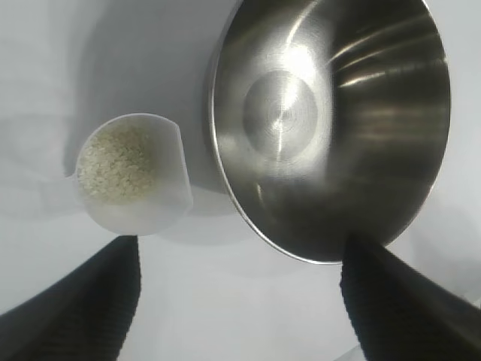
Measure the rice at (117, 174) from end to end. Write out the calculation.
Actual span: about 6.2 cm
Edge pixels: (117, 124), (117, 204)
Span in the image = 204 - 124 = 80 px
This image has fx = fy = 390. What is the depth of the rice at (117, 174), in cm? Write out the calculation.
Depth = focal length * actual span / span in the image = 390 * 6.2 / 80 = 30.2 cm
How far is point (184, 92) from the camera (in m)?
0.320
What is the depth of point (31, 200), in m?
0.275
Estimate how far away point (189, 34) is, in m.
0.319
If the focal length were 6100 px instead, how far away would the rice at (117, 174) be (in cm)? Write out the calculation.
Depth = focal length * actual span / span in the image = 6100 * 6.2 / 80 = 472.8 cm
